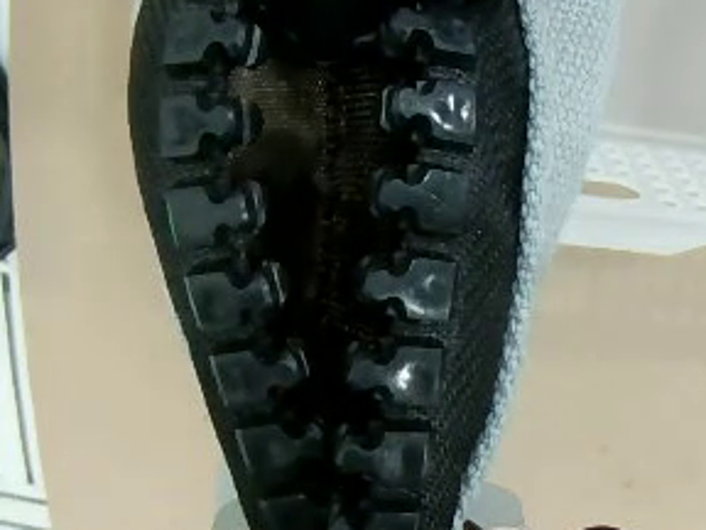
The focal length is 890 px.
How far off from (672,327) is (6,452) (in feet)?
1.423

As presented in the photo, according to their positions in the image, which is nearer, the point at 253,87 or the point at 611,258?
the point at 253,87

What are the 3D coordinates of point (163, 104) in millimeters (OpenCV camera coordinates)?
(-18, -15, 81)

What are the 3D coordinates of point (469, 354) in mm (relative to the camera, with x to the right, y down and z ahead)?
(11, 9, 85)

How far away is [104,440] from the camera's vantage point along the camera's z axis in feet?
1.294

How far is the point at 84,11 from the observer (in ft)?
1.049

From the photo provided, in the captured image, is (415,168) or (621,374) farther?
(621,374)

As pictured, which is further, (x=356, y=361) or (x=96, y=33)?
(x=96, y=33)

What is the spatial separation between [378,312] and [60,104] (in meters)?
0.289

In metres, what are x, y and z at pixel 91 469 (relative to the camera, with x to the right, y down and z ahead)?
(-0.123, 0.096, 0.402)

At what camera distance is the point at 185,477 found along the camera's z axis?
15.75 inches

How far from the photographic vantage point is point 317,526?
0.285ft

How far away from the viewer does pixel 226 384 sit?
8.4 cm

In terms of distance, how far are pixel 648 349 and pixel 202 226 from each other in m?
0.323

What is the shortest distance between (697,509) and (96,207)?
0.301 m

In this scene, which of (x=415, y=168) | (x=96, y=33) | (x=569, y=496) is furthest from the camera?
(x=569, y=496)

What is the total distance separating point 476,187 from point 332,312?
1.8 cm

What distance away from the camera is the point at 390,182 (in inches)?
3.18

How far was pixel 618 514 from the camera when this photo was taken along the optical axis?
40.3 cm

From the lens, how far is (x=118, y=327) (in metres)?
0.372

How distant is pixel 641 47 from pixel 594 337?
0.413 feet

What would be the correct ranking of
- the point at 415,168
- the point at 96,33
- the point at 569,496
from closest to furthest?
the point at 415,168 → the point at 96,33 → the point at 569,496

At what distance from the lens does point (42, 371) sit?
382mm
